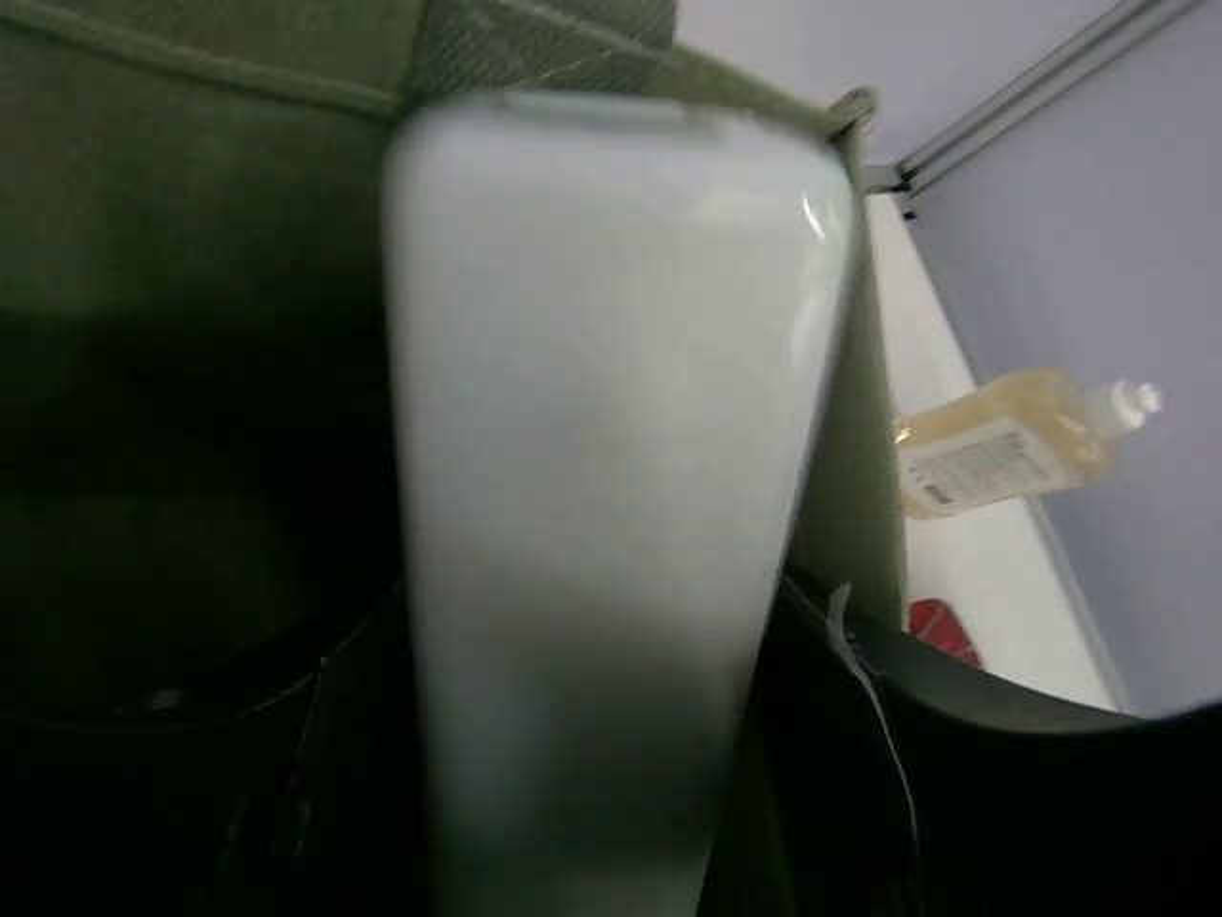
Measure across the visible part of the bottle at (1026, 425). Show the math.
True span ≈ 8.4 cm
Edges: (1014, 372), (1041, 492)
Apparent span = √((1041 − 1014)² + (492 − 372)²) = 123 px
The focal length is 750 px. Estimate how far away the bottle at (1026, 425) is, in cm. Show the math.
Distance from the camera = focal length × true span / apparent span = 750 × 8.4 / 123 = 51.2 cm
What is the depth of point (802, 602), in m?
0.109
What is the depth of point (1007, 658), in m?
0.604
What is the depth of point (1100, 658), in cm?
69.6
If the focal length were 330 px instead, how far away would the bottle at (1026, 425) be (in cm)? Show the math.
Distance from the camera = focal length × true span / apparent span = 330 × 8.4 / 123 = 22.5 cm
